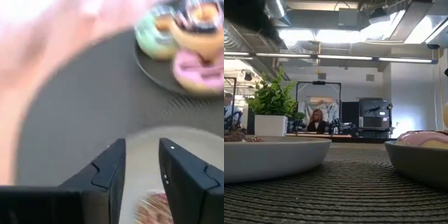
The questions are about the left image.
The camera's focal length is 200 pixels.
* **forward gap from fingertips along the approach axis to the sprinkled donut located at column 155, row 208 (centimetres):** 5.8
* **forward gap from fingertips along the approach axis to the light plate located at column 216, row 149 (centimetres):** 9.7
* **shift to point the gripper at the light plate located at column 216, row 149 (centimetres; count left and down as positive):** (-9.7, 5.6)
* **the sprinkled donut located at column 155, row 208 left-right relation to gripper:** right
